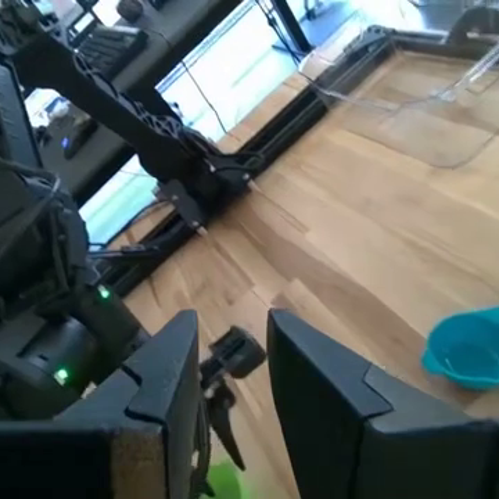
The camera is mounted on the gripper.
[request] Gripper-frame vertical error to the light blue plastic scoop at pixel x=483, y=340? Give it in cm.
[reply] 14.3 cm down.
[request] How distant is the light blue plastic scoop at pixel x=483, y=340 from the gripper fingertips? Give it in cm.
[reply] 35.0 cm.
